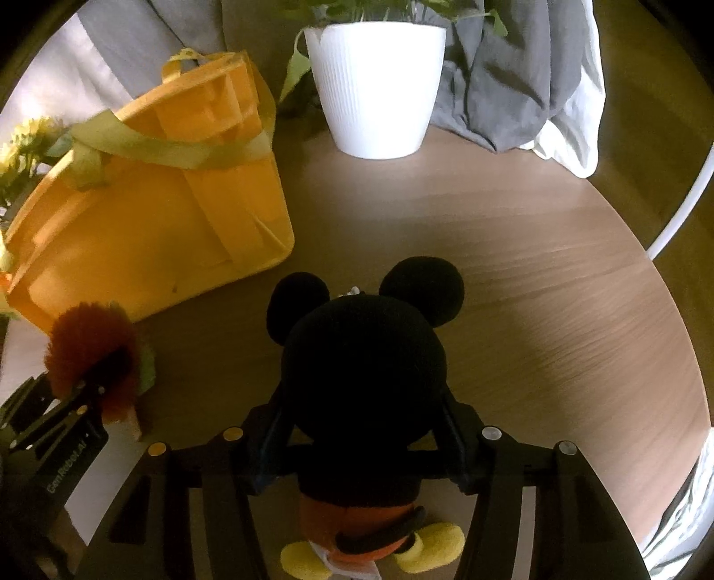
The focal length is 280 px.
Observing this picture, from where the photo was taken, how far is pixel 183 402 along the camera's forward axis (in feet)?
0.48

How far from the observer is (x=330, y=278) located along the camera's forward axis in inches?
7.43

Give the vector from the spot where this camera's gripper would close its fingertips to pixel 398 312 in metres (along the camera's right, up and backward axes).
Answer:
(0.012, 0.034, 0.037)

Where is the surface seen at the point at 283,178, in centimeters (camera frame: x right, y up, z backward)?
(-8.1, 13.2, -25.5)

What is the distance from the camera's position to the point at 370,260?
0.20 m

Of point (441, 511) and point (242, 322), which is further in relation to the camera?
point (242, 322)

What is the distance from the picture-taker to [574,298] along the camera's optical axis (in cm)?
17.4

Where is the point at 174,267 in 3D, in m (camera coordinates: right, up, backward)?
(-0.132, 0.028, -0.161)

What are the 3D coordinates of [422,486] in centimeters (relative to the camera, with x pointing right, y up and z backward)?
(3.3, -9.5, -12.1)

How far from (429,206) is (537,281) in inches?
4.36

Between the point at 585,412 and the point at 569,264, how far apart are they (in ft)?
0.42

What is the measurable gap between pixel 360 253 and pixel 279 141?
0.766 feet

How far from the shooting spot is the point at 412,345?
0.09 m

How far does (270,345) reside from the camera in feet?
0.54

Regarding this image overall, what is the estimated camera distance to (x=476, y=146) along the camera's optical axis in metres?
0.28

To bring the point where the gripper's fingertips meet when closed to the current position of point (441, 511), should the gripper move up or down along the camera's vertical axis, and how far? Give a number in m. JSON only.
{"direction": "down", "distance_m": 0.073}

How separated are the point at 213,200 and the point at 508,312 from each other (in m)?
0.20

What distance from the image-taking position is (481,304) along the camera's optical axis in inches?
6.84

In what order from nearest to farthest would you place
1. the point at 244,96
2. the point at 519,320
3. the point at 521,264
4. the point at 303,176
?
the point at 244,96
the point at 519,320
the point at 521,264
the point at 303,176

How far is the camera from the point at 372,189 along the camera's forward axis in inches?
9.35

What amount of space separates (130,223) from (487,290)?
0.24m

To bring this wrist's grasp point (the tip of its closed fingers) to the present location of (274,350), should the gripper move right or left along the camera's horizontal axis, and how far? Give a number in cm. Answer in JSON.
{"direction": "left", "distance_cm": 5.5}

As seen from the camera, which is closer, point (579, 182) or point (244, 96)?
point (244, 96)

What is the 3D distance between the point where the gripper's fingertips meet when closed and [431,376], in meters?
0.05

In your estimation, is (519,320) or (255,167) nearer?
(255,167)

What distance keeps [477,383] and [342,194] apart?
19.2 centimetres

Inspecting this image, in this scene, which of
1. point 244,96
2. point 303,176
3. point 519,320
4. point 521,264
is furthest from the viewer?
point 303,176
